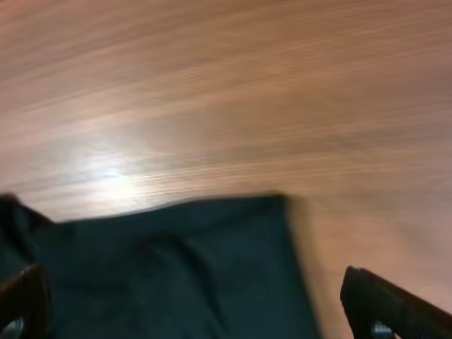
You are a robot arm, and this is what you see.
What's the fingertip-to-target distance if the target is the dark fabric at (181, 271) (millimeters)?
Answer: approximately 184 millimeters
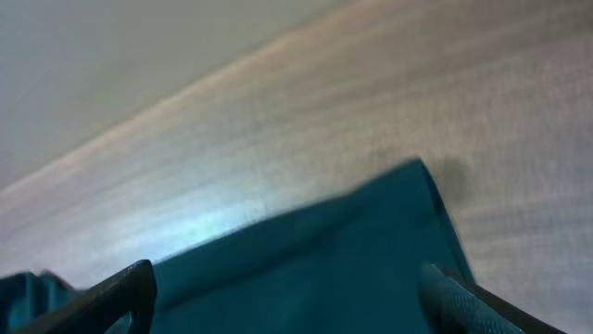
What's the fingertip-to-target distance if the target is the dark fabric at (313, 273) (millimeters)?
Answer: approximately 143 millimeters
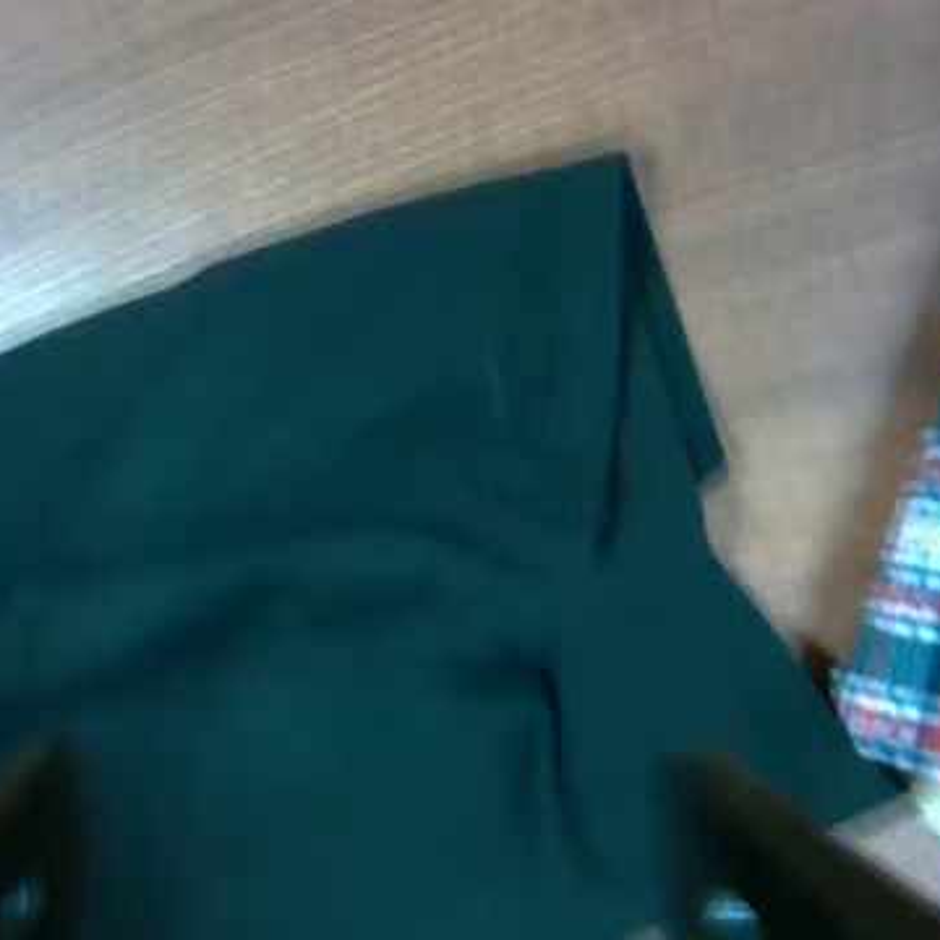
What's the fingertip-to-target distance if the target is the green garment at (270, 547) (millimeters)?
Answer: approximately 214 millimeters
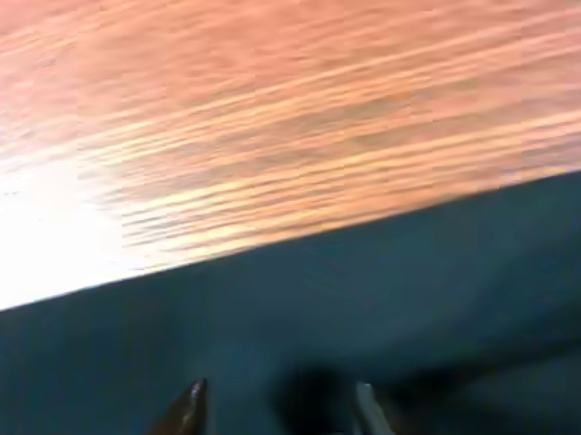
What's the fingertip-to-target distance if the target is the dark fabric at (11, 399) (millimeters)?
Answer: approximately 93 millimeters
